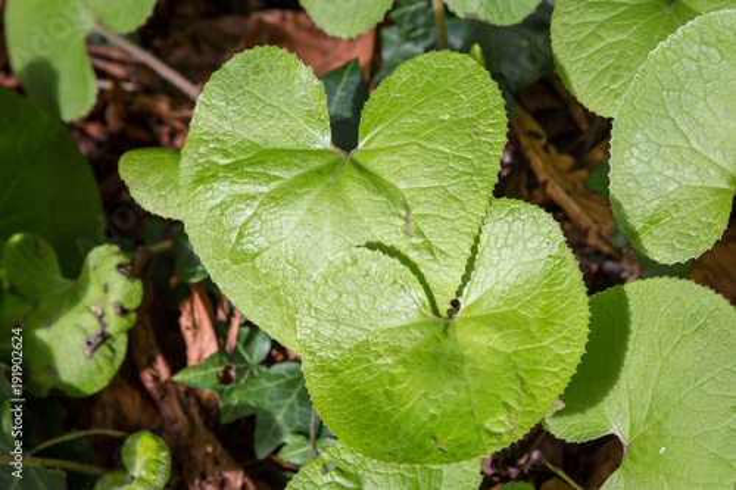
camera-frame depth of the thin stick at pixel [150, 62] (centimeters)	39
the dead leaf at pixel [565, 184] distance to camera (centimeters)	36
